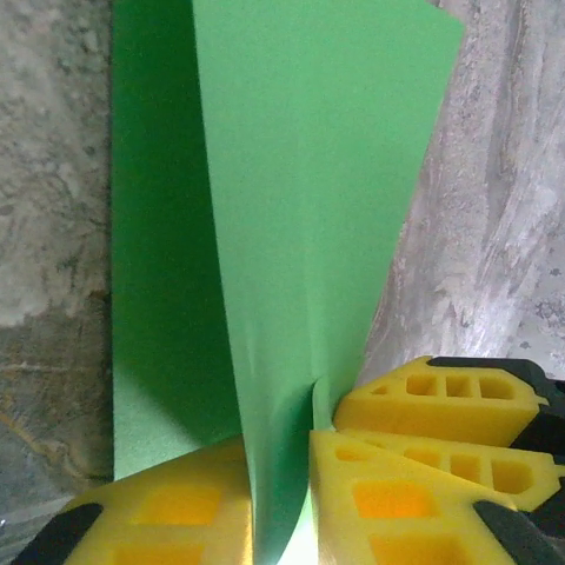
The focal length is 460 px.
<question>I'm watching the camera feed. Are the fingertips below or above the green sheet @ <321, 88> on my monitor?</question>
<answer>below</answer>
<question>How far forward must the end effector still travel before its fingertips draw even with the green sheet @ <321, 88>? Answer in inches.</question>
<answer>1.0 in</answer>
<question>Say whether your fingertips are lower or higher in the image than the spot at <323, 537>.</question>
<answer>higher</answer>
